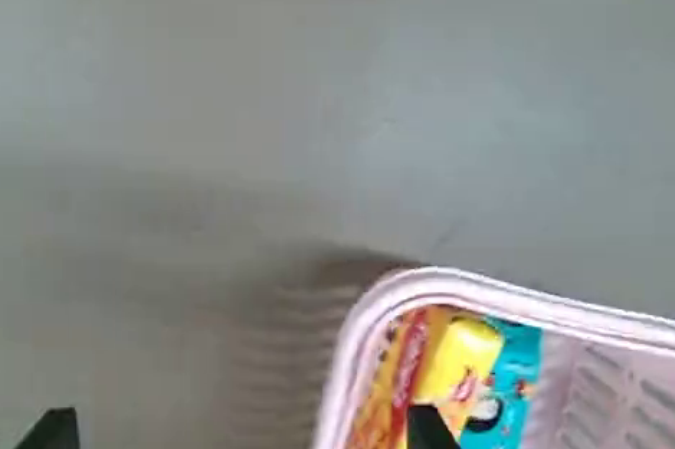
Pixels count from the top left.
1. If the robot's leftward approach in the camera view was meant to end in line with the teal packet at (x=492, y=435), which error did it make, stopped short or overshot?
overshot
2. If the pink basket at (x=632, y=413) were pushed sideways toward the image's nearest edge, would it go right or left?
right
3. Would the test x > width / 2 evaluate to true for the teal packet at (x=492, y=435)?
yes
